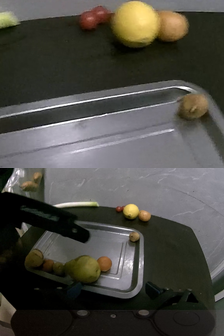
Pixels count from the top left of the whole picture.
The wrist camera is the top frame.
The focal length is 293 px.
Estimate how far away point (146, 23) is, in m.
0.31
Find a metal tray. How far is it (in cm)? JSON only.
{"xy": [69, 121], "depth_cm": 25.5}
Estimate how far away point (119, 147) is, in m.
0.25
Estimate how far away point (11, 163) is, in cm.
21.8
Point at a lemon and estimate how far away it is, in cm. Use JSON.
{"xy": [135, 23], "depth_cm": 31.0}
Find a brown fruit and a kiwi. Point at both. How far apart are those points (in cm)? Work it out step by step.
Brown fruit: pixel (172, 26), depth ≈ 33.5 cm
Kiwi: pixel (193, 106), depth ≈ 27.9 cm
Difference across the image ≈ 9.7 cm
Depth difference = 33.5 - 27.9 = 5.6 cm
Total distance = √(difference across the image² + depth difference²) = √(9.7² + 5.6²) = 11.2 cm
